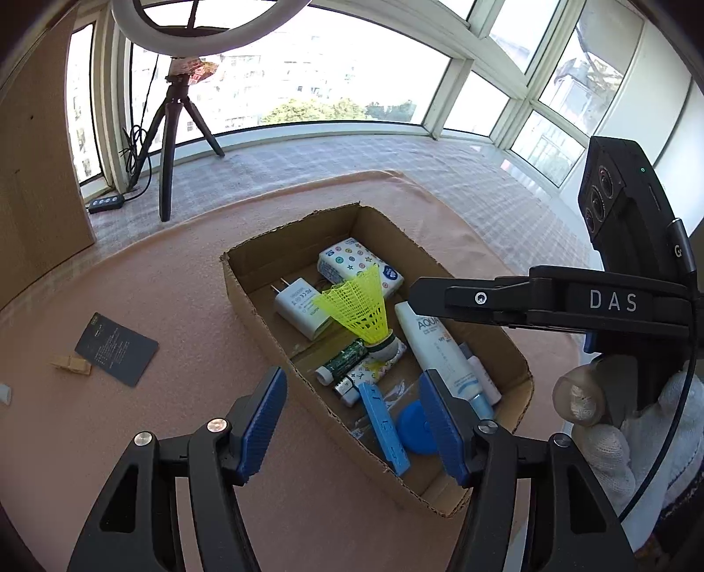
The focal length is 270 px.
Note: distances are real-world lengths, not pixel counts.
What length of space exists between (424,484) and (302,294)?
199mm

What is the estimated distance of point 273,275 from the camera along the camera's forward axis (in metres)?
0.261

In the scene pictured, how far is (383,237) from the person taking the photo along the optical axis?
0.946 feet

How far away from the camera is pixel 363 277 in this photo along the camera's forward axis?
217mm

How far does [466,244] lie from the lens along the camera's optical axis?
411 millimetres

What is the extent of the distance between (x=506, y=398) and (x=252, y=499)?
0.250 meters

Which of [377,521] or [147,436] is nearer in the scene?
[147,436]

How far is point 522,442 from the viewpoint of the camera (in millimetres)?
65

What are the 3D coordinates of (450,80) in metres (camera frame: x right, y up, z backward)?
(0.310, 0.699, -0.610)

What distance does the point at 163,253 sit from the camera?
9.96 inches

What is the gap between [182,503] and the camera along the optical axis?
0.429 ft

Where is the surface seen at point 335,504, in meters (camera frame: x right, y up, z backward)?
(-0.014, -0.159, -0.167)

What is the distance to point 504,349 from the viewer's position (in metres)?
0.233

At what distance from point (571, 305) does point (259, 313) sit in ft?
0.772

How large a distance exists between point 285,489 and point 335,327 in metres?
0.152

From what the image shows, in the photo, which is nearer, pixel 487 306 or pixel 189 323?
pixel 487 306

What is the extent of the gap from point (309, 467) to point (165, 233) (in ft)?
0.988

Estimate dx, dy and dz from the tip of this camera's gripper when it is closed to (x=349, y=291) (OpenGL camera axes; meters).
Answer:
(-0.003, 0.042, -0.087)

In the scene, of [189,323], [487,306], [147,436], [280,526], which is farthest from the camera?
[189,323]

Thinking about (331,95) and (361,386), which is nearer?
(361,386)

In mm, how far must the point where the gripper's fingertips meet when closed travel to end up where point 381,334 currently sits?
95

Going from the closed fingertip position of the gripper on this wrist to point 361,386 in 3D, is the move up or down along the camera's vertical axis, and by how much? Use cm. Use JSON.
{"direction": "down", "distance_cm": 3.1}

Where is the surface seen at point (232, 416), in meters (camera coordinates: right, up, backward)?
(-0.040, -0.038, -0.077)

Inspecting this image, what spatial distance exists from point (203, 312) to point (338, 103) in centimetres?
58.4

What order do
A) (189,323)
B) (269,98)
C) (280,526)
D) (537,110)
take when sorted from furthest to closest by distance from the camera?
1. (537,110)
2. (269,98)
3. (189,323)
4. (280,526)

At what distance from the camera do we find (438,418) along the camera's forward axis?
0.087 metres

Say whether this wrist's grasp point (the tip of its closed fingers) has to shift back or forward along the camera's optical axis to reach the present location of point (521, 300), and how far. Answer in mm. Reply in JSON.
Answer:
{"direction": "back", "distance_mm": 47}
